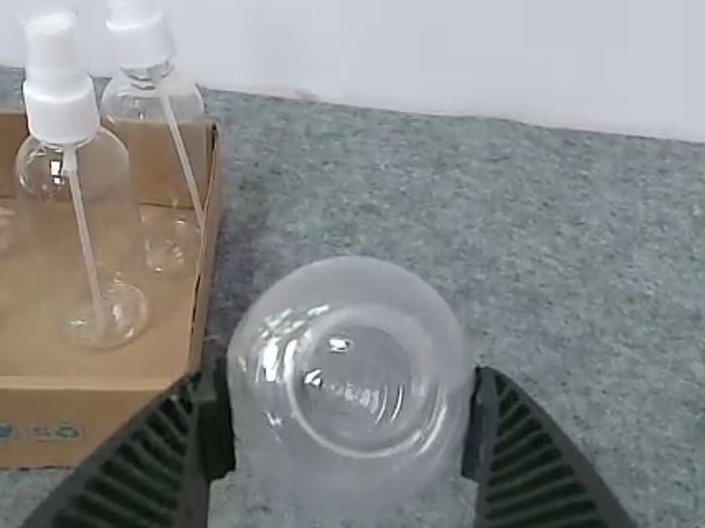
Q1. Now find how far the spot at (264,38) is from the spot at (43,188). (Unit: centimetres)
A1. 21.6 cm

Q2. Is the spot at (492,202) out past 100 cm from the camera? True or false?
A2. false

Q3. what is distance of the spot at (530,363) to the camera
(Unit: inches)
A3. 13.0 in

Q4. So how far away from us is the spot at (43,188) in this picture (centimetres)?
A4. 27.1 cm

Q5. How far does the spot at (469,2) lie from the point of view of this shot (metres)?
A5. 0.421 m

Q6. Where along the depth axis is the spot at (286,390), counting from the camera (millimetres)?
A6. 128 mm

